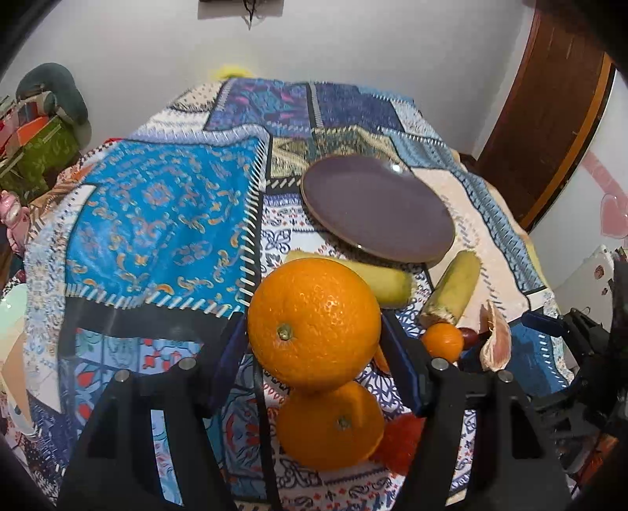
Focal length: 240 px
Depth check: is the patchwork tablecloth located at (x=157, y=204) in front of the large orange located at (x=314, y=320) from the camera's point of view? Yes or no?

no

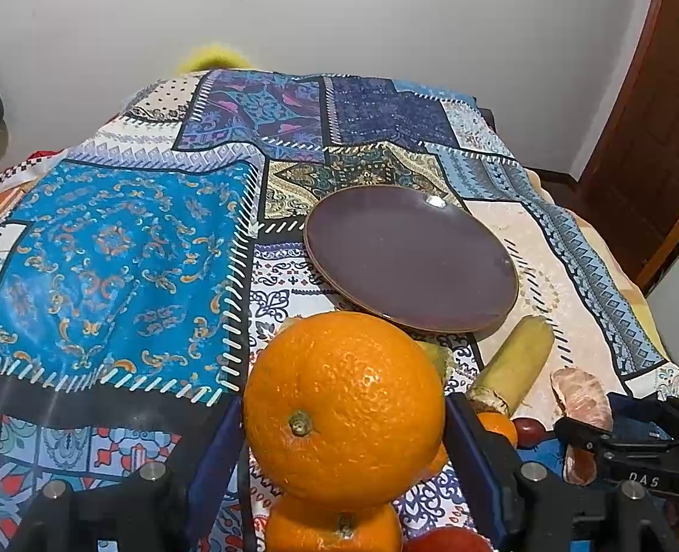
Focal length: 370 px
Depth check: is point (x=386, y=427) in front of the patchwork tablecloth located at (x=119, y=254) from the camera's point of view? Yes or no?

yes

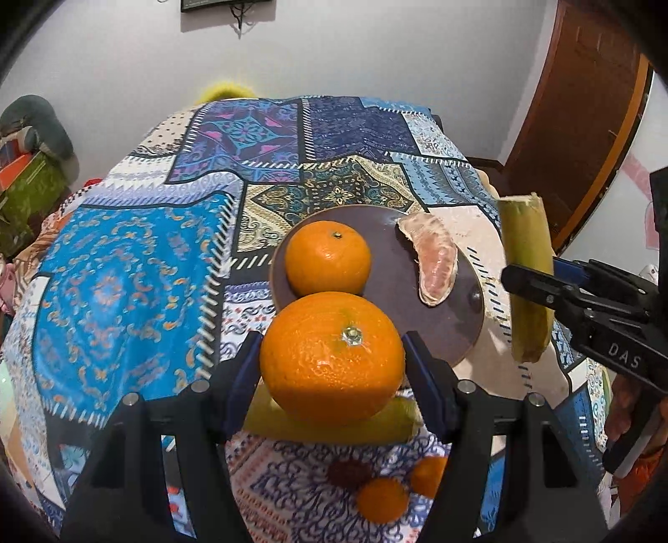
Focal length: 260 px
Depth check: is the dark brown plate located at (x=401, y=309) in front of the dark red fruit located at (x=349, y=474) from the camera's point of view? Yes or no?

no

